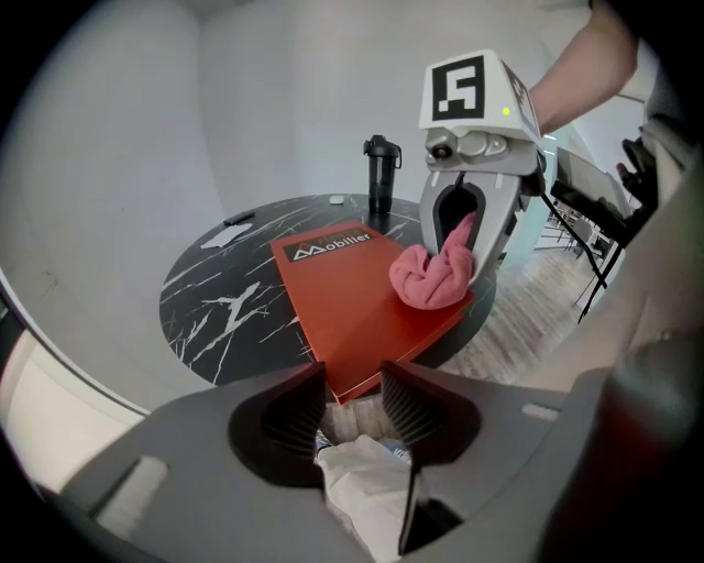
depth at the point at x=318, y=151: 73.6 centimetres
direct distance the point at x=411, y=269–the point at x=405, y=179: 100.1 centimetres
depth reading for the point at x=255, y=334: 16.4 centimetres
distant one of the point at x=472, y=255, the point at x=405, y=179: The point at x=405, y=179
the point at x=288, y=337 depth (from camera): 16.4 centimetres
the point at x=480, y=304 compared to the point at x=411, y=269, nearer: The point at x=411, y=269
